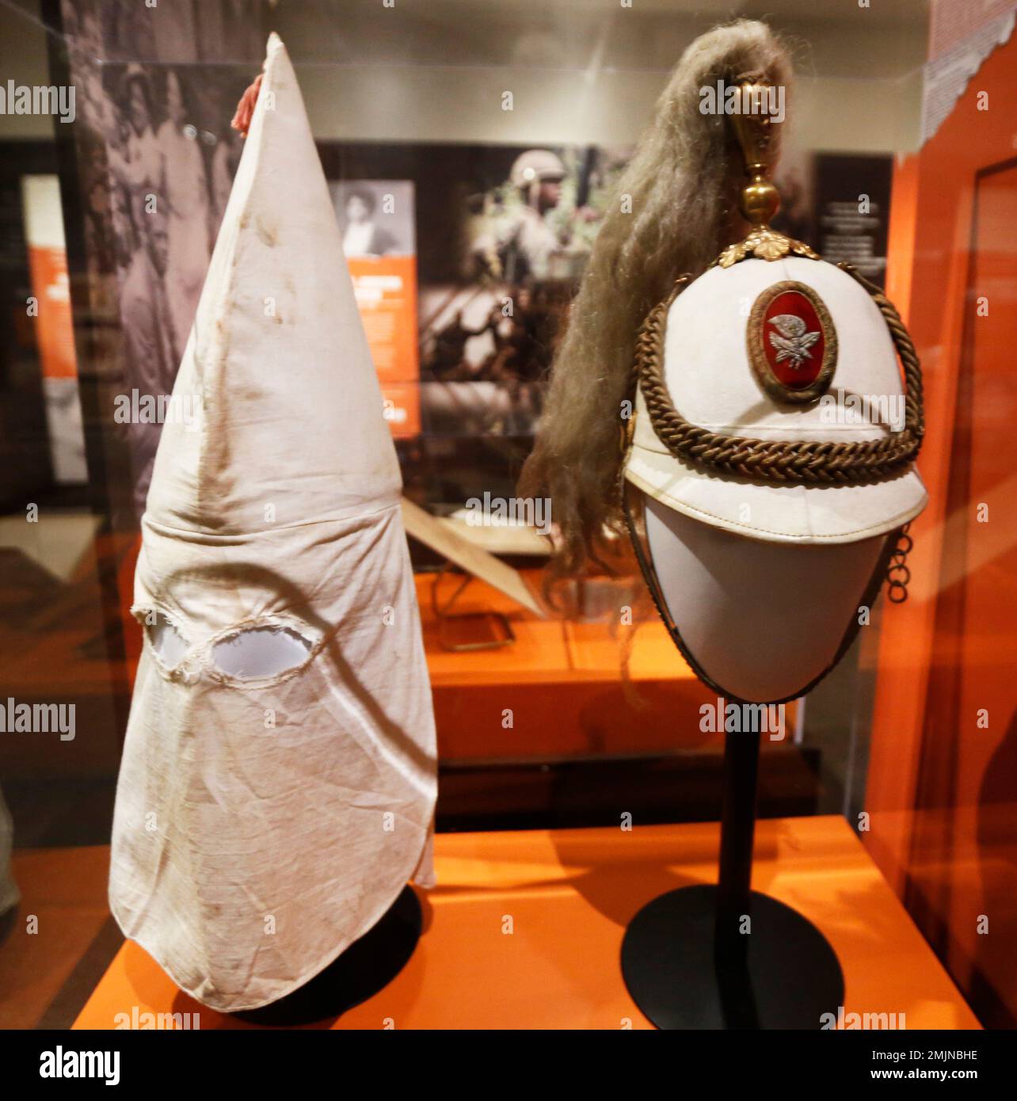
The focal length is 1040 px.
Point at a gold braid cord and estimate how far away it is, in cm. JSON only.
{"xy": [782, 451], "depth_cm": 74.5}
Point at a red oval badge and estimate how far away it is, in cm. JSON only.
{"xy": [791, 342], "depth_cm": 74.4}
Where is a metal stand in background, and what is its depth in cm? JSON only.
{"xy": [730, 936], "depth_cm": 94.2}
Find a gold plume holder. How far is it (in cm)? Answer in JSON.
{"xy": [759, 178], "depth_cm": 82.4}
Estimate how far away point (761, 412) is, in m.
0.754
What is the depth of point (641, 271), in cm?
88.9
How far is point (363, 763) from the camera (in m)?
0.849
